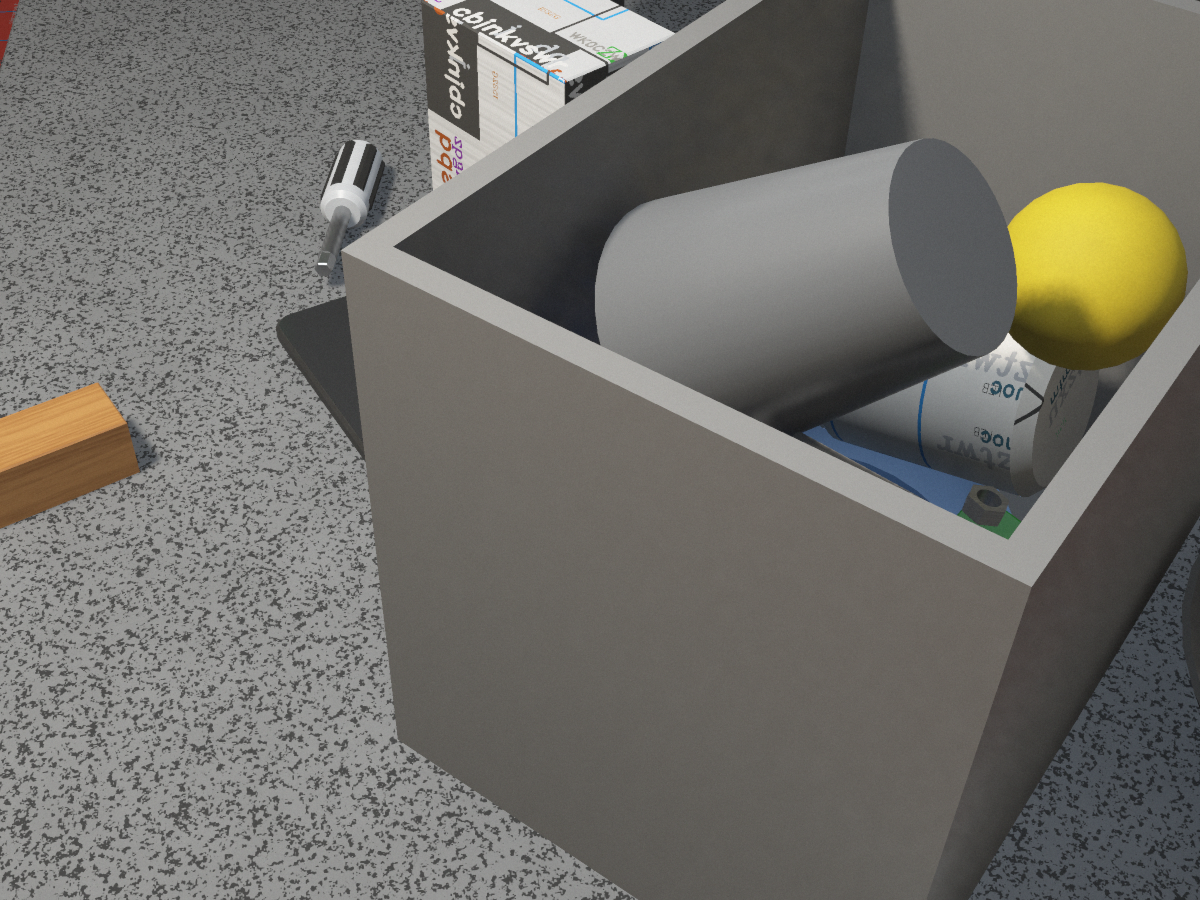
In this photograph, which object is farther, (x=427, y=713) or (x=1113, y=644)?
(x=1113, y=644)

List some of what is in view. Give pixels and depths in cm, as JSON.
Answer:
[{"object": "nut", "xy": [985, 505], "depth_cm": 47.8}, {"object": "ball", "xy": [1094, 275], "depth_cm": 47.4}]

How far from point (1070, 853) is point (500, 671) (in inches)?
8.48

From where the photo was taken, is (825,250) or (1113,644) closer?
(825,250)

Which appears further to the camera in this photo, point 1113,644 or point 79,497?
point 79,497

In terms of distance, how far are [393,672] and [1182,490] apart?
0.285 metres

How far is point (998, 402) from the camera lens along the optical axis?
53.2cm

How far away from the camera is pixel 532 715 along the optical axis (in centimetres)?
46.8

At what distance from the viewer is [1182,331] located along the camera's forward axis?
1.226 feet

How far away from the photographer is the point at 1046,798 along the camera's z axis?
528mm

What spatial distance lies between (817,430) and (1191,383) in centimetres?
24.8

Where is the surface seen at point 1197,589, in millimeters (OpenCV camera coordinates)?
(226, 53, 548)

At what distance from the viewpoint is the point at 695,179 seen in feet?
1.721

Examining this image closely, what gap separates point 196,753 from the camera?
533 millimetres

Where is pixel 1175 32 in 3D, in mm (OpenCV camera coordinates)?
(206, -149, 518)

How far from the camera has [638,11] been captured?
38.76 inches

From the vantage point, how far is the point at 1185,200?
550 mm

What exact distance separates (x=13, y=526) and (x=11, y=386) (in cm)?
9.6
